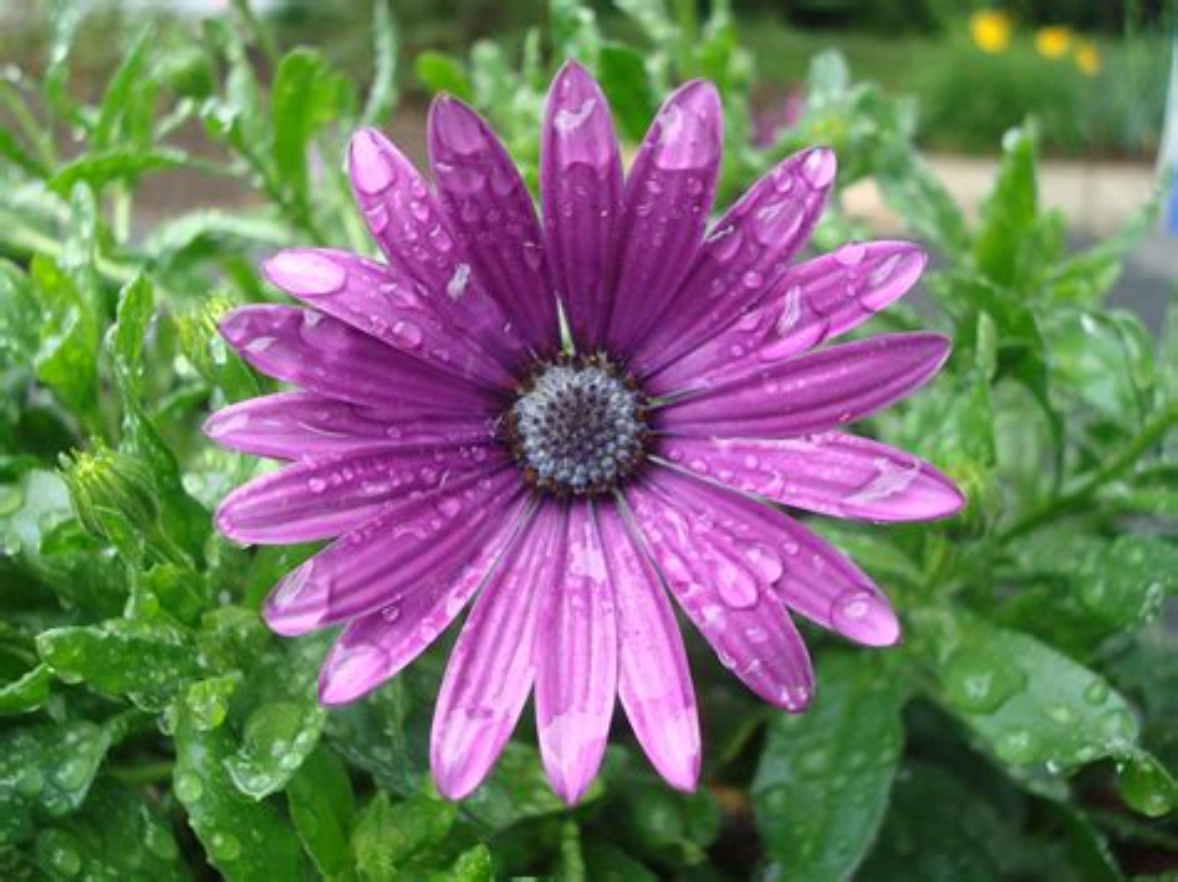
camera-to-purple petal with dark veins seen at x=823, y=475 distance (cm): 18.5
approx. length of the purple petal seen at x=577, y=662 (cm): 2.5
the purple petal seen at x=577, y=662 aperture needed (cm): 0.7
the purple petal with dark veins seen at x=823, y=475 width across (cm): 0.6
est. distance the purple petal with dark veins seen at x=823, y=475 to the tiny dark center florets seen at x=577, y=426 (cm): 3.4
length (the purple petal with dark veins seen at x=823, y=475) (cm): 2.5
